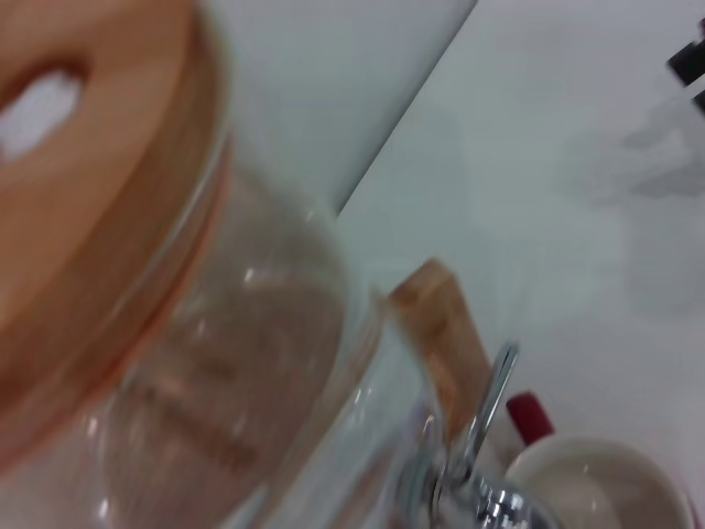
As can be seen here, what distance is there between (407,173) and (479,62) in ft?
0.372

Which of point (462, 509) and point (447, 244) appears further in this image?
point (447, 244)

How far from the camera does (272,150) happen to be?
427 mm

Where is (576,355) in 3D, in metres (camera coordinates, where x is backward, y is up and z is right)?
(-0.374, -0.049, 0.128)

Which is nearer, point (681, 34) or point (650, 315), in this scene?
point (650, 315)

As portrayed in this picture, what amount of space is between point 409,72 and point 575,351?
10.18 inches

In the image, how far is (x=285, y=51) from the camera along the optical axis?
41.4 centimetres

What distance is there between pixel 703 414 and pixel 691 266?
8.7 centimetres

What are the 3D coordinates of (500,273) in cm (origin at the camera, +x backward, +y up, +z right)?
(-41.9, -0.4, 9.7)

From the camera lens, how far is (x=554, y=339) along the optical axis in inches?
15.09

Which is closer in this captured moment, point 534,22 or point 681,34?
point 681,34

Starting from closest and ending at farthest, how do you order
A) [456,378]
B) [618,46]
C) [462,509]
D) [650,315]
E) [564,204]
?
1. [462,509]
2. [456,378]
3. [650,315]
4. [564,204]
5. [618,46]

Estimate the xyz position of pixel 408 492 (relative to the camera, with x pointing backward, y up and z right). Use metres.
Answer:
(-0.249, -0.083, 0.023)

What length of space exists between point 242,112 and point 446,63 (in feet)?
0.689

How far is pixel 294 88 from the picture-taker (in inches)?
16.86

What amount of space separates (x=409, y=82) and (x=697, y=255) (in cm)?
24.9

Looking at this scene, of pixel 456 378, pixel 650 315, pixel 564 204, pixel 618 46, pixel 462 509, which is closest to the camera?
pixel 462 509

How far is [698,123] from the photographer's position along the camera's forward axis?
42.5cm

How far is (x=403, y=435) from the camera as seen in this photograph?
24.9 centimetres

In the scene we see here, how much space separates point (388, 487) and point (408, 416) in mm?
27

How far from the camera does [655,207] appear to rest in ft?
1.326

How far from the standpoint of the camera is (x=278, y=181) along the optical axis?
436 millimetres

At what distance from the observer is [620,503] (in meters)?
0.290
